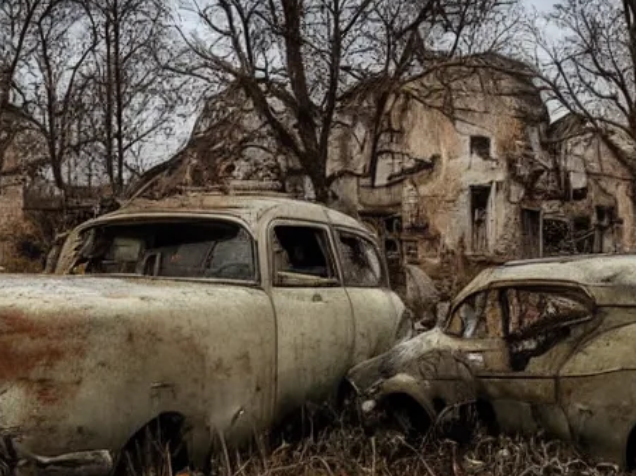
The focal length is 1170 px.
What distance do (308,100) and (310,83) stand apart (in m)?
1.27

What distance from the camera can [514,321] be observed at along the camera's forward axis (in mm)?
9854

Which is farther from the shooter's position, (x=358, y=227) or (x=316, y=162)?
(x=316, y=162)

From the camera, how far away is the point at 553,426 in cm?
698

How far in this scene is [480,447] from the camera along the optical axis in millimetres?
6941

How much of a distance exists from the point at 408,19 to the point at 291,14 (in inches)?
81.3

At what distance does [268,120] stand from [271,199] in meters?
12.0

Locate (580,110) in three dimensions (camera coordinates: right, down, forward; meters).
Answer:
(4.15, -2.08, 20.45)

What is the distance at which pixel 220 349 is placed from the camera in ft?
20.2

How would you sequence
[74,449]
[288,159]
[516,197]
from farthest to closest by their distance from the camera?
1. [516,197]
2. [288,159]
3. [74,449]

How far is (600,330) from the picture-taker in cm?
700

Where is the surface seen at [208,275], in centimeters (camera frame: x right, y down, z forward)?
(-65, 22, 691)

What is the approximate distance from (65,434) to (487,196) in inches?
1054

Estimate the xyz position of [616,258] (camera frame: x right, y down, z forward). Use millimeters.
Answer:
(1730, 125, 7495)

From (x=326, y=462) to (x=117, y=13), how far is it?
21236 millimetres

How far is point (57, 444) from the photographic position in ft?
18.1

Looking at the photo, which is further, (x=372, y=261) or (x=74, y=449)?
(x=372, y=261)

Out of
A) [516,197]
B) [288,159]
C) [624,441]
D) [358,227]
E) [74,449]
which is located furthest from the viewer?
[516,197]

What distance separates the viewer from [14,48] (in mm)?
23948

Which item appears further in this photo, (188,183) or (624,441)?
(188,183)

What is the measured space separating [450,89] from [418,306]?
16.0 feet

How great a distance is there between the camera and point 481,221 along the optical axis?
31.7 metres

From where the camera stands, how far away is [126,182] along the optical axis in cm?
2842
